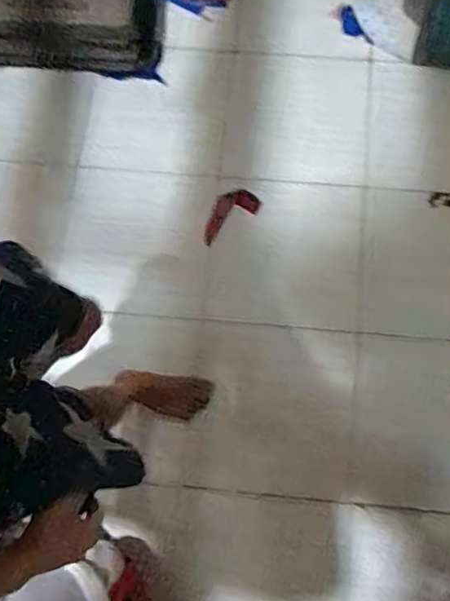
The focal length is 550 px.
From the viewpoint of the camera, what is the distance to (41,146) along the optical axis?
1640 millimetres

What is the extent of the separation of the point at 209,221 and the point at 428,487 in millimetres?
873

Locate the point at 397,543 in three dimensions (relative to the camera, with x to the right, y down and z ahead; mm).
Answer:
(402, 561, 1283)

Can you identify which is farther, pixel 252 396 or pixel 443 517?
pixel 252 396

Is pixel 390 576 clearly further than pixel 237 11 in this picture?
No

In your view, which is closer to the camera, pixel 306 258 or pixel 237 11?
pixel 306 258

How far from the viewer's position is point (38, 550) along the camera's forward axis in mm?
644

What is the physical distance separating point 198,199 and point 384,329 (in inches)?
24.35

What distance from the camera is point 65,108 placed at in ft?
5.421

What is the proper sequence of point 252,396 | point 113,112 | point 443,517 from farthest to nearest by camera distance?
point 113,112, point 252,396, point 443,517

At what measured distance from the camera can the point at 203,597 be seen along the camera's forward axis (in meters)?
1.251

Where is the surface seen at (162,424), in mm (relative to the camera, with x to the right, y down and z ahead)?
(-155, 313, 1442)

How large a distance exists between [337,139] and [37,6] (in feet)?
2.921

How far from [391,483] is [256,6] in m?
1.413

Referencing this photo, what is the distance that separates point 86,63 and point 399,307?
1.132 metres

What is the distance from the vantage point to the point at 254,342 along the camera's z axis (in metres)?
1.427

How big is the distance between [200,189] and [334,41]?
2.030 ft

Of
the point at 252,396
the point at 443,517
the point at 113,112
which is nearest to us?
the point at 443,517

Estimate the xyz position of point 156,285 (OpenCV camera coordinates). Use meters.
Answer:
(-0.181, -0.044, 1.494)

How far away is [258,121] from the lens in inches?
63.27

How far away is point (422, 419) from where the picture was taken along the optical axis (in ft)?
4.414

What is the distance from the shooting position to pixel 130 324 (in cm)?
145.9

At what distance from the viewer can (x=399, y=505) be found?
51.20 inches
